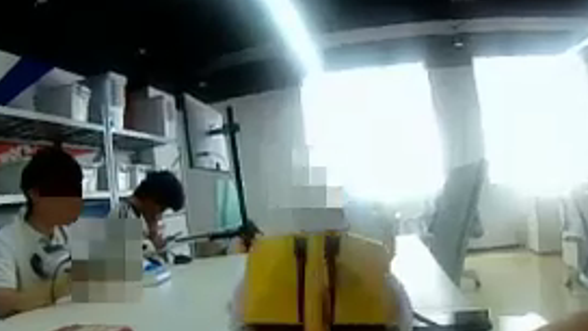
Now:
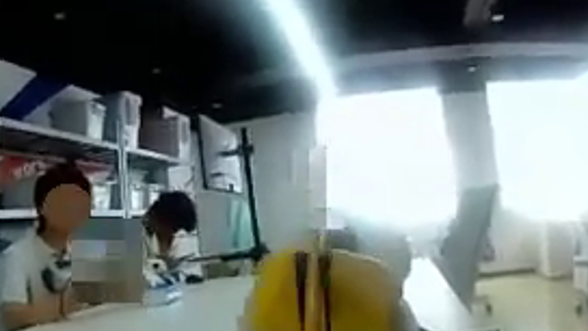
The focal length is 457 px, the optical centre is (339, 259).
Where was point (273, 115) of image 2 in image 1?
[259, 93]
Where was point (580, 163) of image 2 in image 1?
[568, 139]
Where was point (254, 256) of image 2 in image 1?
[242, 234]
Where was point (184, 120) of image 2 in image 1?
[170, 98]
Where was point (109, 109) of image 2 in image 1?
[94, 91]
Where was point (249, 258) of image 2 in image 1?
[237, 236]
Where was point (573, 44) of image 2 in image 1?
[561, 20]
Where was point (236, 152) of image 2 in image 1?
[222, 131]
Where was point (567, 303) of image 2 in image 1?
[556, 279]
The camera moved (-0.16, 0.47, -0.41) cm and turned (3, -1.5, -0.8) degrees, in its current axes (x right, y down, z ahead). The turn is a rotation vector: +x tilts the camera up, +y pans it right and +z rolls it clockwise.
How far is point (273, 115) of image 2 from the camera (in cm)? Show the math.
Same point in image 1: (259, 93)
Lens distortion: too large to triangulate
Depth by eye ~ 510.0 cm
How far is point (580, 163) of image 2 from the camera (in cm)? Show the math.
Same point in image 1: (568, 139)
Lens distortion: too large to triangulate
Depth by eye ~ 453.1 cm
